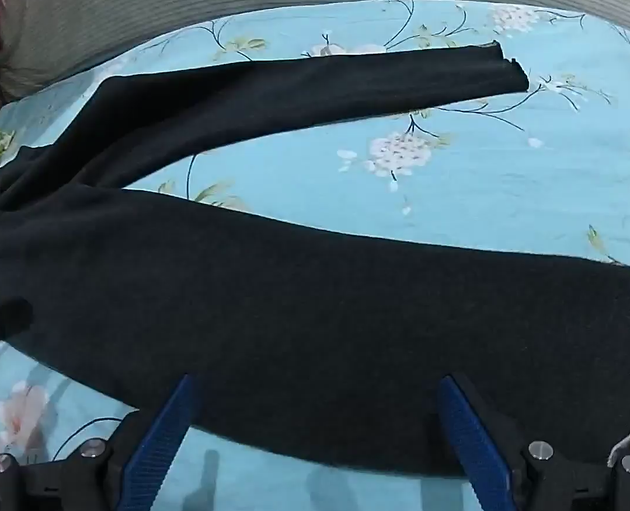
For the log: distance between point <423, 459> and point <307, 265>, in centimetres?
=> Approx. 11.2cm.
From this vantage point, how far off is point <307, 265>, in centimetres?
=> Approx. 19.0cm.
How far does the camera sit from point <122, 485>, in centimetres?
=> Approx. 6.0cm.
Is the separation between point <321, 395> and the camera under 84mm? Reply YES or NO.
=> NO.
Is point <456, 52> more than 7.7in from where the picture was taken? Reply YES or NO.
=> YES.
